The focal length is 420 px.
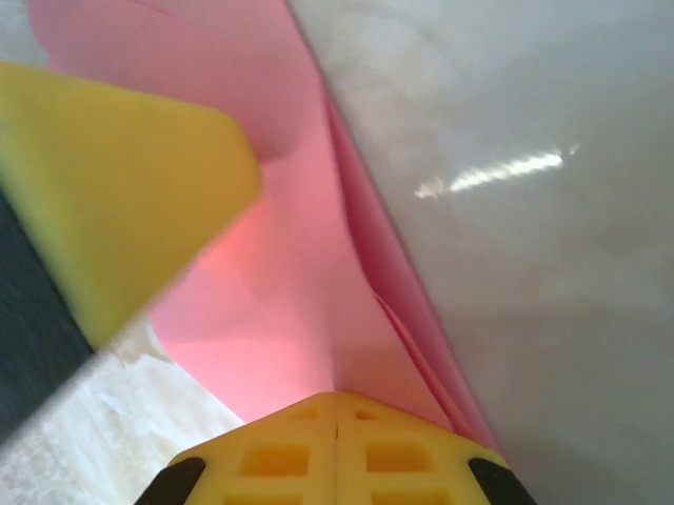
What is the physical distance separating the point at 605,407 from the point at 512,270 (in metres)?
0.025

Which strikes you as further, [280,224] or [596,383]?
[280,224]

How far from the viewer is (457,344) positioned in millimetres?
73

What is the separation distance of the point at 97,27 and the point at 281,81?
2.44 inches

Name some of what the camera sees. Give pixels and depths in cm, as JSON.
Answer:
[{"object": "paper", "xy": [284, 284], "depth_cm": 9.2}]

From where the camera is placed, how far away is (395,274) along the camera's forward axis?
7.5cm

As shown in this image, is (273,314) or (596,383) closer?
(596,383)

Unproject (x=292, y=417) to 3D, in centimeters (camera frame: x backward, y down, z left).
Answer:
(-7.7, 3.0, 0.8)

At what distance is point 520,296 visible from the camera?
0.211 feet

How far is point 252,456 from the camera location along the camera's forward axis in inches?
2.70

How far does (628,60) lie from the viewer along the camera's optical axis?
0.049 m

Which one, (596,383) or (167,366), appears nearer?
(596,383)

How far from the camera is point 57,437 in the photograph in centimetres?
22.8

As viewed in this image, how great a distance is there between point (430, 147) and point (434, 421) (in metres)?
0.051

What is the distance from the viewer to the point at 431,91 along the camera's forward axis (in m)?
0.063

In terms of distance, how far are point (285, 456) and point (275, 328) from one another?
0.107 feet

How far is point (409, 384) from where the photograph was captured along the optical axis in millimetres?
80

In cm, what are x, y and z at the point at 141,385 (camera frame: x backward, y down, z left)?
(-14.9, 4.7, 7.1)
